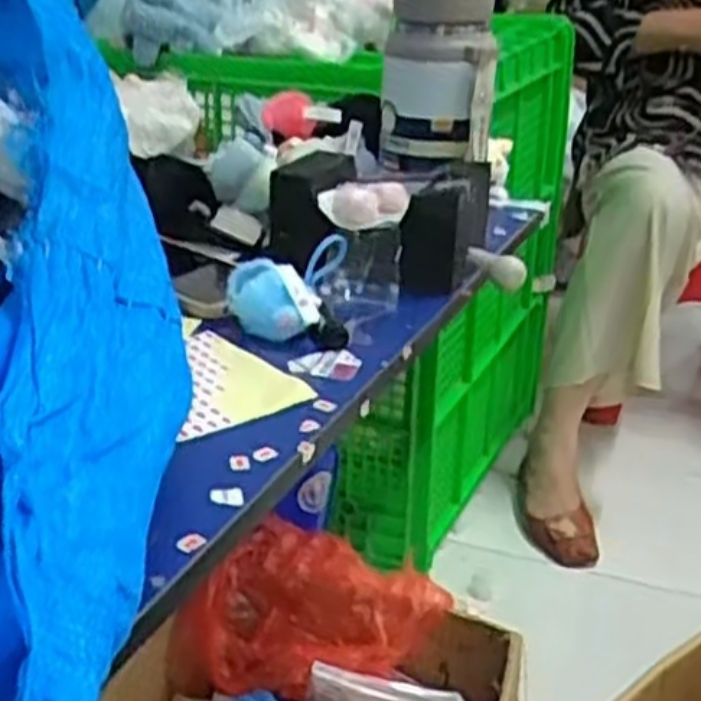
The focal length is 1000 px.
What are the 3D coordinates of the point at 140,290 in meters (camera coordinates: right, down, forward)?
(-0.105, -0.030, 0.497)

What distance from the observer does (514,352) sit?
152.2cm

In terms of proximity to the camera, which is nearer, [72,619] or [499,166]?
[72,619]

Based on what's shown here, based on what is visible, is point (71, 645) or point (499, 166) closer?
point (71, 645)

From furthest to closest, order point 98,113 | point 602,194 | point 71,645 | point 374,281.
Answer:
1. point 602,194
2. point 374,281
3. point 98,113
4. point 71,645

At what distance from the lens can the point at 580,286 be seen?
1.37 m

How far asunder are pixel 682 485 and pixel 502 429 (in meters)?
0.29

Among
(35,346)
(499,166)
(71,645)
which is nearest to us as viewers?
(71,645)

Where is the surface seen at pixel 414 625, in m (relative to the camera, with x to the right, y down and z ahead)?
(0.055, 0.236, 0.857)

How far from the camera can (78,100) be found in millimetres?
532

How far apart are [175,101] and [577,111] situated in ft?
3.57

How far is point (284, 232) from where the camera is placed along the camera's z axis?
2.604 ft

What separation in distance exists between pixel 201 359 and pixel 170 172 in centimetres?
24.9

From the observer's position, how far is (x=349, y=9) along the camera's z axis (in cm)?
108.7

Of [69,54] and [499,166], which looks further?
[499,166]

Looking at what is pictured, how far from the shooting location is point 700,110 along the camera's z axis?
1.54 m

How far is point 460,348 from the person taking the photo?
1.25 m

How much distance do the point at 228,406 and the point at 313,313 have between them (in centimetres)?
9.9

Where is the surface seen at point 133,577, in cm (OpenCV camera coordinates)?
(-8.0, 8.4, 36.4)

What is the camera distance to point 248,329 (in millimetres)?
648

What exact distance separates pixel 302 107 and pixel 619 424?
96.7cm

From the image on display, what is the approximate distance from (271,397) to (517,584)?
0.84 meters

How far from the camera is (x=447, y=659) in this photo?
0.88 metres
